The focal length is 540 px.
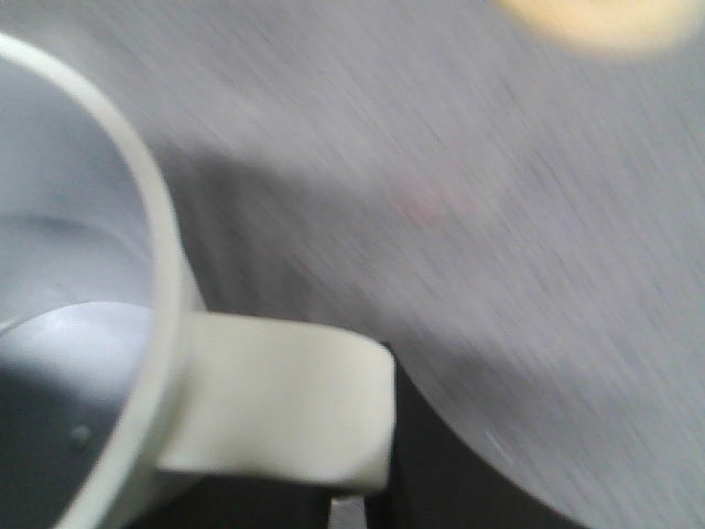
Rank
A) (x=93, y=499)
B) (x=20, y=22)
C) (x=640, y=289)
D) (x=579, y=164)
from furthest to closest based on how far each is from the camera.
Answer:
1. (x=20, y=22)
2. (x=579, y=164)
3. (x=640, y=289)
4. (x=93, y=499)

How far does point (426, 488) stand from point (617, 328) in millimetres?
182

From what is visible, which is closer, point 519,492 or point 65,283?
point 519,492

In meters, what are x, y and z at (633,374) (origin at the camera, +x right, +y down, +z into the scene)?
(0.109, 0.047, 0.209)

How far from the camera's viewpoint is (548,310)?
219 mm

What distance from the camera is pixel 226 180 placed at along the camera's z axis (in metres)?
0.25

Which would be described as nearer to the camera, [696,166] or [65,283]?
[65,283]

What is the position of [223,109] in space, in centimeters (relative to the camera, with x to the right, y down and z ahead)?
(-6.1, -6.9, 26.3)

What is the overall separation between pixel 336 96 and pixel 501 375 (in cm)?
15.5

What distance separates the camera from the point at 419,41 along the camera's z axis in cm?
29.4

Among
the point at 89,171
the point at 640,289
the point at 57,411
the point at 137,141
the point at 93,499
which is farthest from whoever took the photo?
the point at 640,289

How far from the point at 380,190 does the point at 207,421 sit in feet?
0.59

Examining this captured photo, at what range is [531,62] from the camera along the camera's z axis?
29.1 cm

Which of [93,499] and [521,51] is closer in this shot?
[93,499]

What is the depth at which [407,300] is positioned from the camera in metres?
0.22

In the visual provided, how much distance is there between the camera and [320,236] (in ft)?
0.76

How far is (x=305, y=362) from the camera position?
3.30 inches

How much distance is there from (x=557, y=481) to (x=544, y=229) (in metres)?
0.10

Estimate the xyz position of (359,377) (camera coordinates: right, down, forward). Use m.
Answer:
(0.002, 0.020, 0.085)

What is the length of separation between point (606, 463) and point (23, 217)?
0.20 meters

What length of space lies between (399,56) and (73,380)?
216 millimetres

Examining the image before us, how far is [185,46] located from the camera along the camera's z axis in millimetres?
279

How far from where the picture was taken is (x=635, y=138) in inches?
10.56
